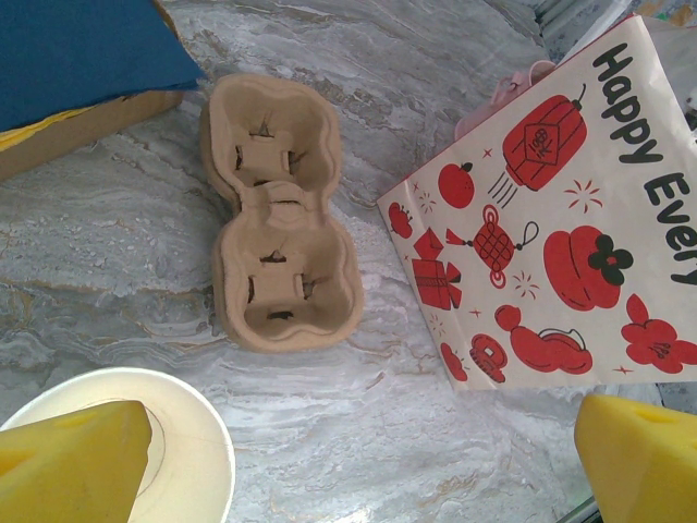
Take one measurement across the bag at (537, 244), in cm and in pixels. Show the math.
Real size ≈ 22.3 cm
Edges: (537, 84), (537, 386)
Apparent size = 386 - 84 = 302 px
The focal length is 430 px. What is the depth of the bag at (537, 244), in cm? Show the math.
Distance from the camera = focal length · real size / apparent size = 430 · 22.3 / 302 = 31.8 cm
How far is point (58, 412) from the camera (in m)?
0.166
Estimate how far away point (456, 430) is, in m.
0.417
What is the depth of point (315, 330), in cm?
30.4
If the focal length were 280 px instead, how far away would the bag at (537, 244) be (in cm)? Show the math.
Distance from the camera = focal length · real size / apparent size = 280 · 22.3 / 302 = 20.7 cm
